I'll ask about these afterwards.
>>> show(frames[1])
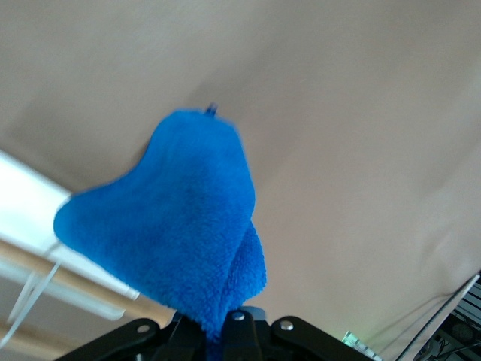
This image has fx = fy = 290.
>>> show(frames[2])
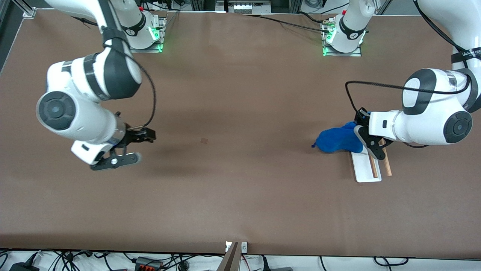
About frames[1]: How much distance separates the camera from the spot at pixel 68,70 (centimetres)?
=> 29.5 cm
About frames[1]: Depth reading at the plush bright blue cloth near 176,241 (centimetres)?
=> 17.9 cm
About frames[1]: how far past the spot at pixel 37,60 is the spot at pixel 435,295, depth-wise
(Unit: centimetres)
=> 36.4 cm
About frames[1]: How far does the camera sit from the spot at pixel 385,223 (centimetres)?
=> 52.6 cm
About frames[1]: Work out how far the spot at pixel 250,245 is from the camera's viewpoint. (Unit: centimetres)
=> 16.5 cm
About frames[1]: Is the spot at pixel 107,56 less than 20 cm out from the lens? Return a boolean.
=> false
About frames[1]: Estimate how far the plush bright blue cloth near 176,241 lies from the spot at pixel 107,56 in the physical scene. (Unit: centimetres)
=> 23.5 cm
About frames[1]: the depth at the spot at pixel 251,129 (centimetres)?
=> 38.5 cm
